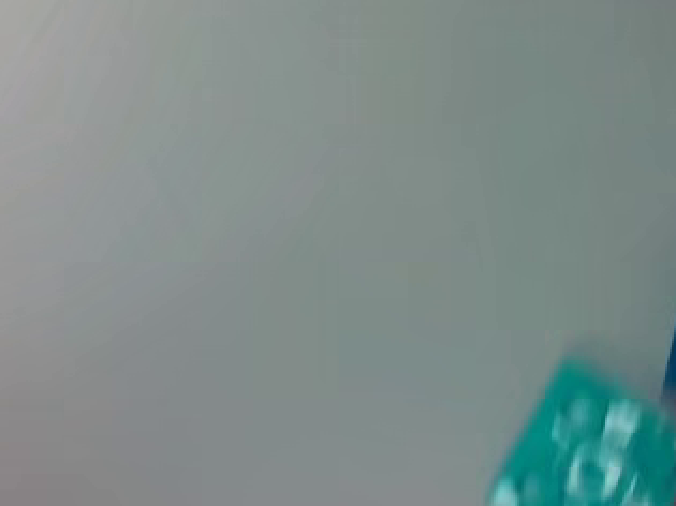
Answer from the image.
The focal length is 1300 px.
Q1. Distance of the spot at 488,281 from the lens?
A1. Approximately 0.260 m.

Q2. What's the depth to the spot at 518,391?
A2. 0.254 m.

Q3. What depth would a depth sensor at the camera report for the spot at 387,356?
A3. Maybe 0.262 m.

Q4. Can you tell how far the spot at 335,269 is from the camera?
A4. About 0.269 m.

